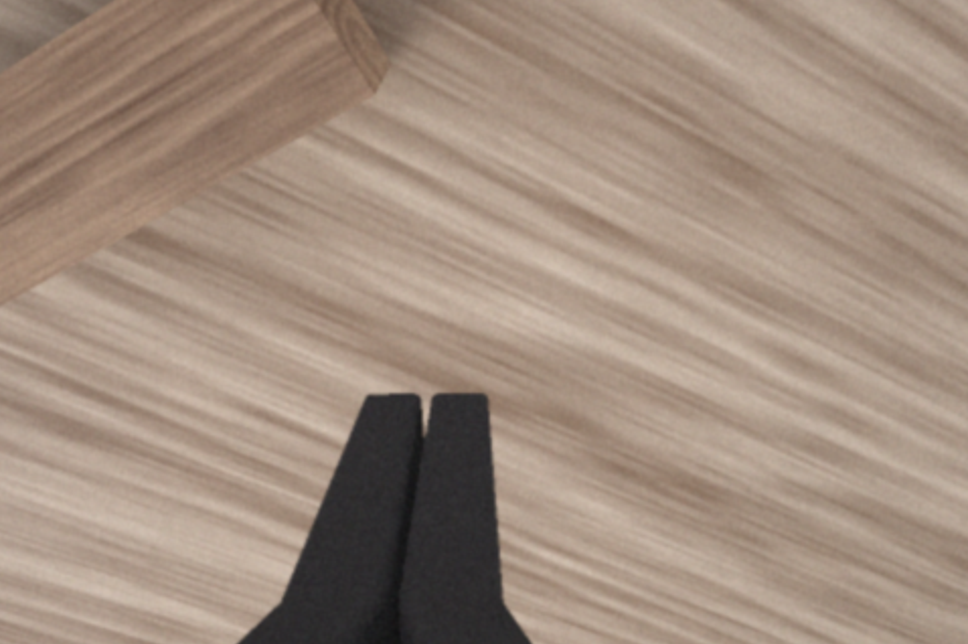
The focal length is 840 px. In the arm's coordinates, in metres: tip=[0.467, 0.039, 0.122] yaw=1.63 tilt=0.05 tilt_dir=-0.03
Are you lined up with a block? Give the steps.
Block: at (122, 116)
Spot straight below the gripper: (464, 209)
Error right in the picture ≈ -0.046 m
Error up in the picture ≈ 0.022 m
Picture right, in the arm's axes = (cos(yaw), sin(yaw)) = (cos(1.63), sin(1.63)) = (-0.059, 0.998)
Picture up, in the arm's axes = (-sin(yaw), cos(yaw)) = (-0.998, -0.059)
Move = error right * picture right + error up * picture up = -0.046 * (-0.059, 0.998) + 0.022 * (-0.998, -0.059) = (-0.019, -0.047) m
New position = tip + move = (0.467, 0.039) + (-0.019, -0.047) = (0.448, -0.008) m
Length of the move = sqrt((-0.019)^2 + (-0.047)^2) = 0.051 m
Lined up (within 0.02 m)? 0.051 >= 0.02, so no
